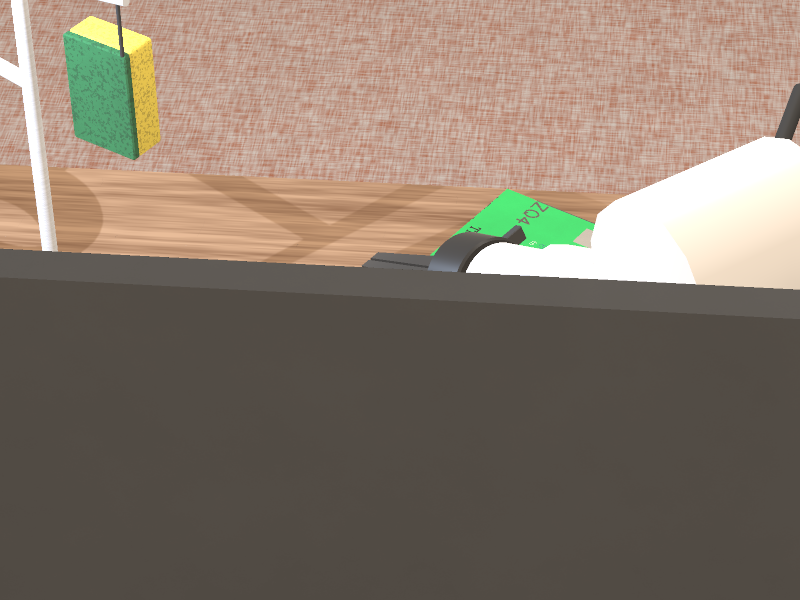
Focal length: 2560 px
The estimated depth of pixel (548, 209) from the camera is 2.09m.
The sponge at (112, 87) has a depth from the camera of 1.75m.
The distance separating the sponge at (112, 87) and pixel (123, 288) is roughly 0.68m.
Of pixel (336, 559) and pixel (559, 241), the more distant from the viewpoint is pixel (559, 241).
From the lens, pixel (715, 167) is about 1.25m away.
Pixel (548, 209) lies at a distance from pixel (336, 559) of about 0.95m.
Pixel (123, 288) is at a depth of 1.08m.
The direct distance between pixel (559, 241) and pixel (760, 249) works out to 0.83m.
